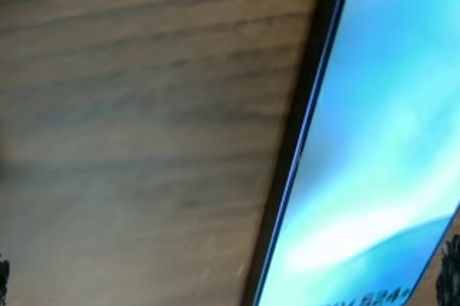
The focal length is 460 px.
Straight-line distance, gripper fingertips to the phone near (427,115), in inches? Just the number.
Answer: 3.0
